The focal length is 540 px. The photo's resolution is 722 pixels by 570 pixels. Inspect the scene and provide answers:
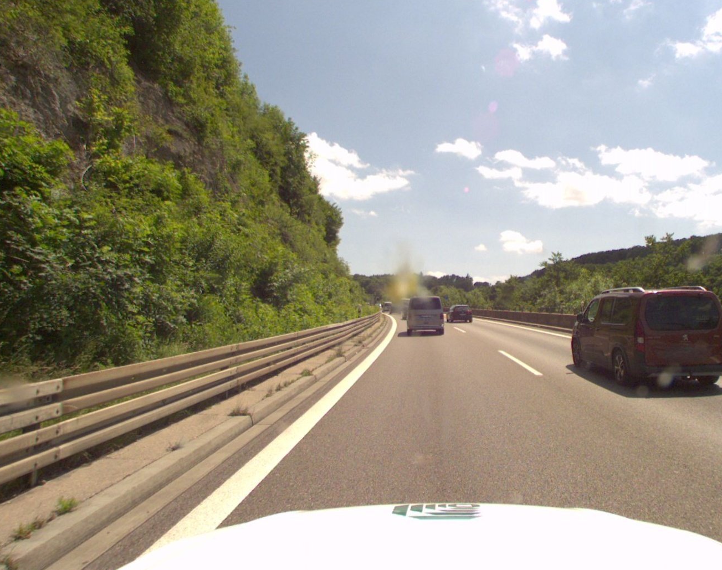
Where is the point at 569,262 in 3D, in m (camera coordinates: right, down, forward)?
(23.44, -2.41, 57.28)

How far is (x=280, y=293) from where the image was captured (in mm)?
17936

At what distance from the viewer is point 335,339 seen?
713 inches

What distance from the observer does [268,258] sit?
1857 centimetres

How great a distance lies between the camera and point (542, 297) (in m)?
61.1

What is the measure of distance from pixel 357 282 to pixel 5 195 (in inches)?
2236

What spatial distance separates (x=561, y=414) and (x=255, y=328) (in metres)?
7.73

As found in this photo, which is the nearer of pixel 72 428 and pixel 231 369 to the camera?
pixel 72 428

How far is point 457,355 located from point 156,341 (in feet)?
28.0

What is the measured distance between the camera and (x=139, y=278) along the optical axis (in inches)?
411

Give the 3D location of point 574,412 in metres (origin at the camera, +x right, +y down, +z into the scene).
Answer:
(3.03, 1.77, 7.19)

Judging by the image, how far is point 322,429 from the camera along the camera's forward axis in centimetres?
674

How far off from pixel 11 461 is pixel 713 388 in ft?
31.7

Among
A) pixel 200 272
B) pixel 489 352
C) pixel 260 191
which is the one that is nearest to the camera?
pixel 200 272

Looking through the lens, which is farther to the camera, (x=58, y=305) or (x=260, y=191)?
(x=260, y=191)

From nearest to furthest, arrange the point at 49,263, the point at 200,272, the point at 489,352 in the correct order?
the point at 49,263 → the point at 200,272 → the point at 489,352

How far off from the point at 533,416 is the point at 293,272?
1343 cm

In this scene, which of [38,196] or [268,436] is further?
[38,196]

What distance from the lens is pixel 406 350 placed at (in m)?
17.7

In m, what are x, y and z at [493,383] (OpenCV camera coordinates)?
(2.58, 1.87, 10.00)

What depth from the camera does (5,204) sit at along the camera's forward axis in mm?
8666

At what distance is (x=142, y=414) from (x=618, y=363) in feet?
25.4

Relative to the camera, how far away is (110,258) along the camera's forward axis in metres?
9.74
